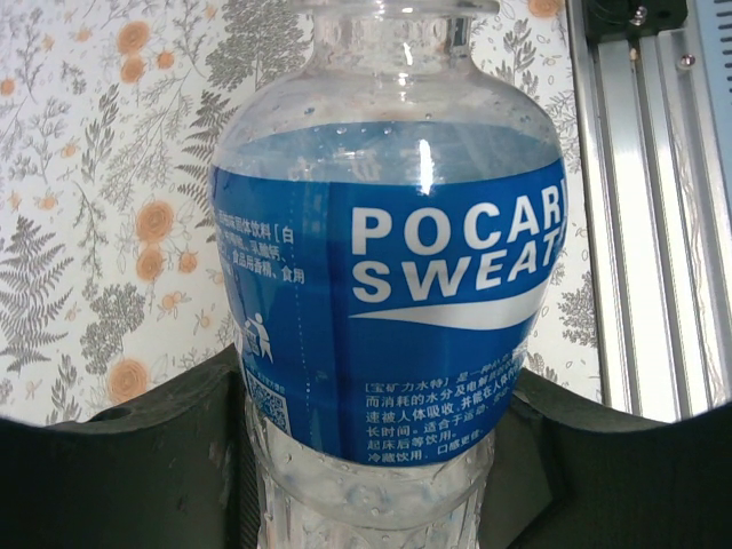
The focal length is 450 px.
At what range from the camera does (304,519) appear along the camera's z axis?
86mm

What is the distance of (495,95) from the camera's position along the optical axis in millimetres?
71

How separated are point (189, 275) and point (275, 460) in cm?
34.1

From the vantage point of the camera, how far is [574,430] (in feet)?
0.20

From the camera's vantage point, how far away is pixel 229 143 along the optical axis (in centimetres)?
7.2

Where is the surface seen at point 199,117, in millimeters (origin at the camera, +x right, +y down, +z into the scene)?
(-157, -153, 431)

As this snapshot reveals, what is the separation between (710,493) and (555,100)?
374 millimetres

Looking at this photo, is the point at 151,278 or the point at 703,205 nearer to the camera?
the point at 703,205

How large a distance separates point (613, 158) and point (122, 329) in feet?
1.42

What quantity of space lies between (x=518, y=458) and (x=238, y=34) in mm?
477

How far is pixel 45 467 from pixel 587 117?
39.6 centimetres

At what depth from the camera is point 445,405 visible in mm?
69

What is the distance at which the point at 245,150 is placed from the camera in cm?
6.8

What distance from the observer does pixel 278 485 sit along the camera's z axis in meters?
0.09

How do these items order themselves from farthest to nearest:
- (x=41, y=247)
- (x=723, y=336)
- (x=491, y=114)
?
(x=41, y=247) > (x=723, y=336) > (x=491, y=114)

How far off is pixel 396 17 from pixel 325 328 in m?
0.05

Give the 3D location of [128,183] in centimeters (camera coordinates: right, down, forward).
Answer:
(-22.7, -9.0, 43.3)

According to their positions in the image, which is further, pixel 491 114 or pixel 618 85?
pixel 618 85

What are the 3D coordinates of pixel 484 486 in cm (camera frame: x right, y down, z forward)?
(2.6, 4.4, 9.3)

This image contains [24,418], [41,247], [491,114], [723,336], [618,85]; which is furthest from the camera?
[41,247]

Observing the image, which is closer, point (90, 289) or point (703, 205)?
point (703, 205)

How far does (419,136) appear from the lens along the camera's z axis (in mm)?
61

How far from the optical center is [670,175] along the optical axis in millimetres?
326
